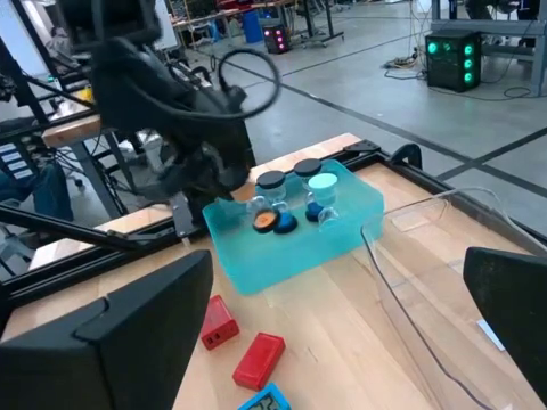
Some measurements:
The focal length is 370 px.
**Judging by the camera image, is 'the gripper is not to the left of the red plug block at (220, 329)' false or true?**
true

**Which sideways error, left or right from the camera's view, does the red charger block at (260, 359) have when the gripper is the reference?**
left

